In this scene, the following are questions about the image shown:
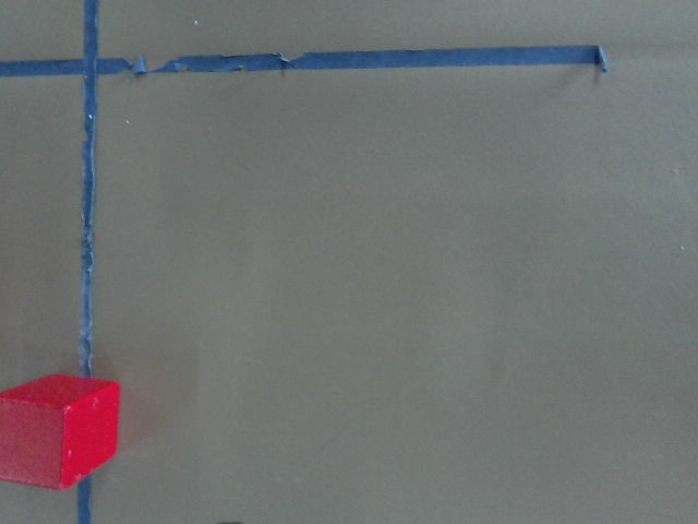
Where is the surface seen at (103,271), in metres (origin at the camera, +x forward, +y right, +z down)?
(0.325, -0.159, 0.007)

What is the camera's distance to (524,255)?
28.9 centimetres

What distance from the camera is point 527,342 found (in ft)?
0.955

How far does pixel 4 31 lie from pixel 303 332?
0.912ft

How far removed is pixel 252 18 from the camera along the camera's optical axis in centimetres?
30.5

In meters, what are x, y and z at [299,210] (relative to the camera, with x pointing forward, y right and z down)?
(0.306, -0.031, -0.030)

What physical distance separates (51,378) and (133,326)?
0.198ft

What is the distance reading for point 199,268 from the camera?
31.6 centimetres

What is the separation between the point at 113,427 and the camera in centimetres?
32.3

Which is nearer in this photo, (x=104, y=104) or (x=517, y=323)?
(x=517, y=323)

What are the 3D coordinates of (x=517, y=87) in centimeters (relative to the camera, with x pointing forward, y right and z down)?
(28.6, 9.5, -9.8)

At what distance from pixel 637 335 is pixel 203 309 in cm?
25.6

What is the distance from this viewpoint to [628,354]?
28.4cm

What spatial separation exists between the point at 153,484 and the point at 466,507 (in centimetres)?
19.8

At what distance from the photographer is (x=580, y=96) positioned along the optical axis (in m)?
0.282

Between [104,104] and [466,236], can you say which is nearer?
[466,236]

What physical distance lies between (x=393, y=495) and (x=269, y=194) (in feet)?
0.646

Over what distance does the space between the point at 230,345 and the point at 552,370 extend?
7.59 inches

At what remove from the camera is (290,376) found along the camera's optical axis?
0.311 metres

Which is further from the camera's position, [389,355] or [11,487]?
[11,487]

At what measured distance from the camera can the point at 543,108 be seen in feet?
0.934
